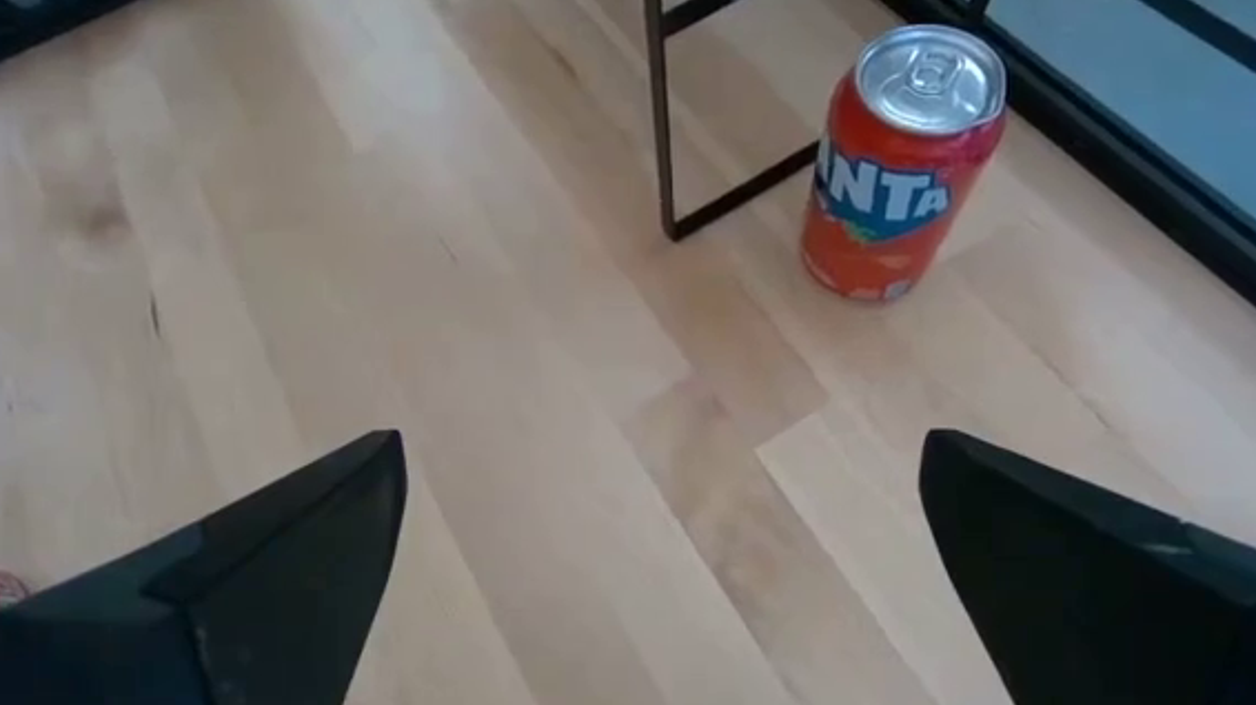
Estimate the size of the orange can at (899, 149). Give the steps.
True span ≈ 12.6 cm
Endpoints: (830, 289), (960, 29)
Span in the image = sqrt((960 - 830)^2 + (289 - 29)^2) = 291 px
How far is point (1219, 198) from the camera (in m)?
0.35
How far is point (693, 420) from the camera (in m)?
0.35
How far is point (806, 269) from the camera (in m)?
0.38
